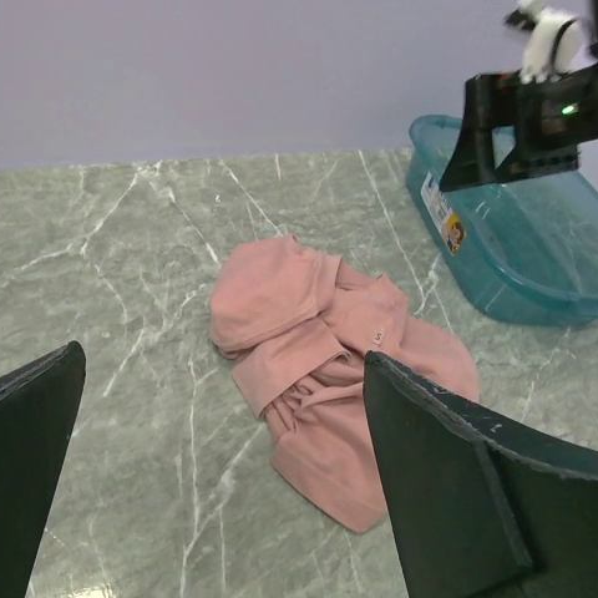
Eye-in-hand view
<question>Approach-axis distance from fingertips to the pink cloth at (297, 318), please. (Unit: centimeters)</question>
<answer>Approx. 17.9 centimeters</answer>
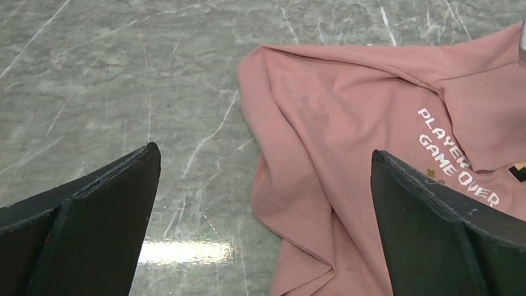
<question>Approach-axis distance from fingertips to the pink cloth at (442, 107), please. (Unit: centimeters)</question>
<answer>Approx. 20.9 centimeters</answer>
